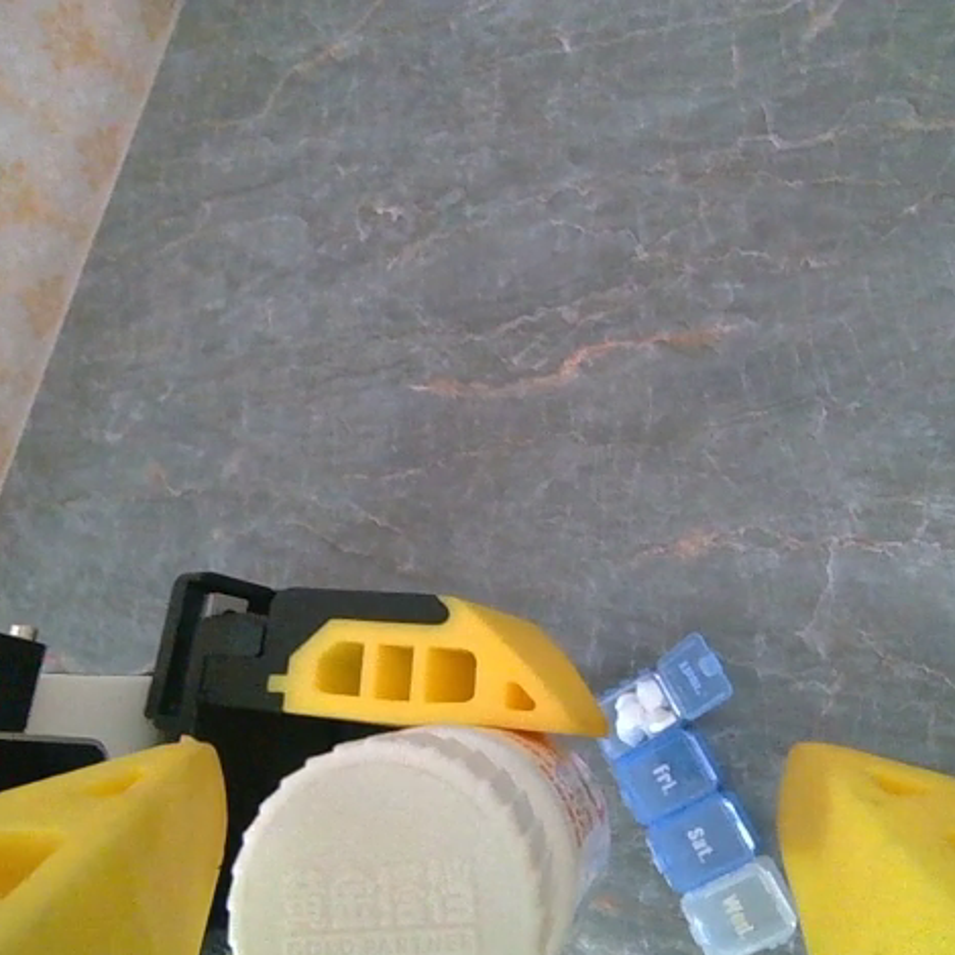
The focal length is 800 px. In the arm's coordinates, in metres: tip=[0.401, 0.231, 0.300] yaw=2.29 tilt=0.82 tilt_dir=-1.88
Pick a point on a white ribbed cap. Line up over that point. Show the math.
White ribbed cap: pixel (398, 860)
Spot straight below the gripper: (821, 698)
Error right in the image: about -0.016 m
Error up in the image: about -0.010 m
Image right, in the arm's axes = (cos(yaw), sin(yaw)) = (cos(2.29), sin(2.29)) = (-0.659, 0.752)
Image up, in the arm's axes = (-sin(yaw), cos(yaw)) = (-0.752, -0.659)
Move = error right * image right + error up * image up = -0.016 * (-0.659, 0.752) + (-0.010) * (-0.752, -0.659) = (0.018, -0.005) m
New position = tip + move = (0.401, 0.231) + (0.018, -0.005) = (0.419, 0.226) m
Length of the move = sqrt(0.018^2 + (-0.005)^2) = 0.019 m
Lined up before moving (within 0.02 m)? 0.019 < 0.02, so yes
